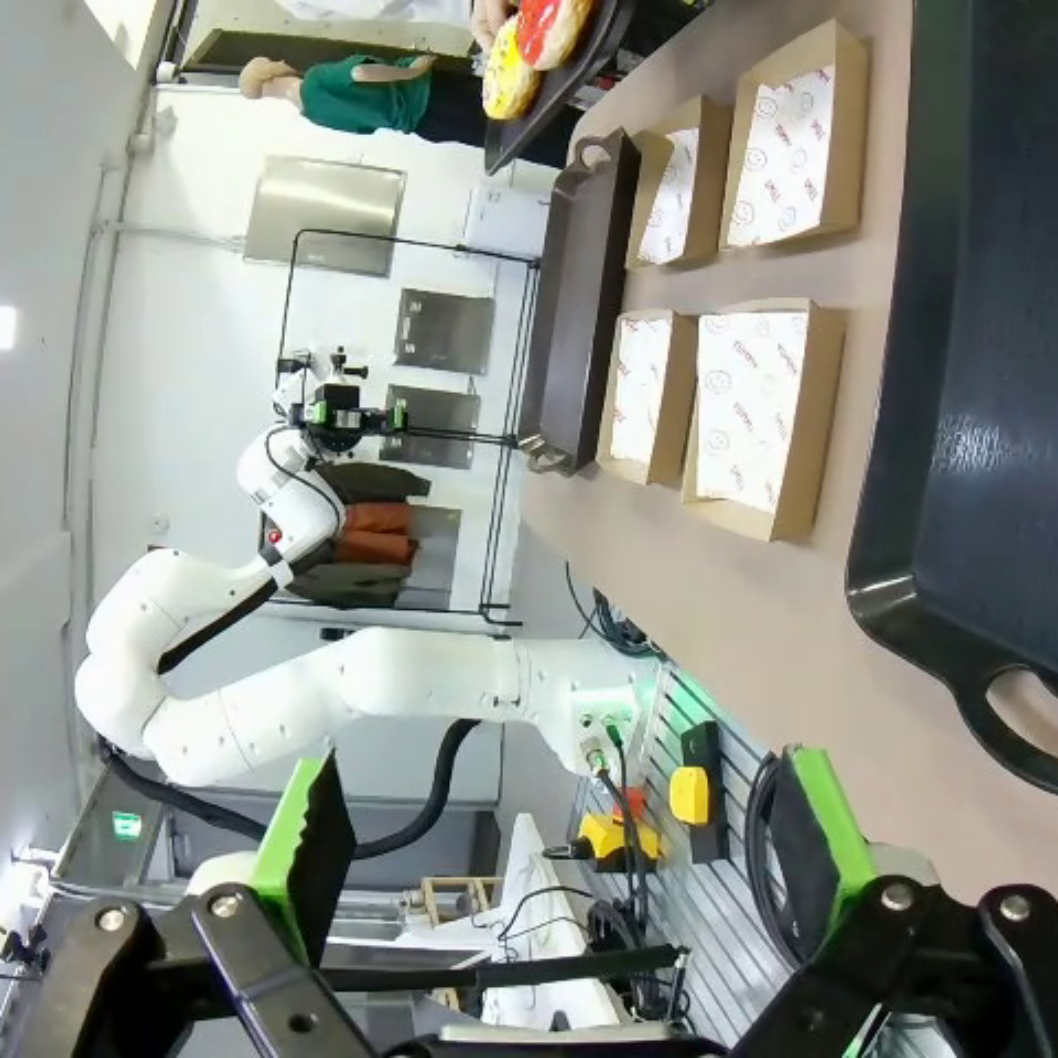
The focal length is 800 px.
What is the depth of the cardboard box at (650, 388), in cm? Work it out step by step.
True size ≈ 14.6 cm
Opposite edges: (637, 481), (662, 311)
Apparent size = √((662 - 637)² + (481 - 311)²) = 172 px
Distance from the camera = focal length × true size / apparent size = 800 × 14.6 / 172 = 67.9 cm
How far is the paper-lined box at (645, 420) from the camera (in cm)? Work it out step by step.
True size ≈ 14.6 cm
Opposite edges: (637, 481), (662, 311)
Apparent size = √((662 - 637)² + (481 - 311)²) = 172 px
Distance from the camera = focal length × true size / apparent size = 800 × 14.6 / 172 = 67.9 cm
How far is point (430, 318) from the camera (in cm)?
431.2
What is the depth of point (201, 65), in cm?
393.3
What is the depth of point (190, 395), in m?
4.109
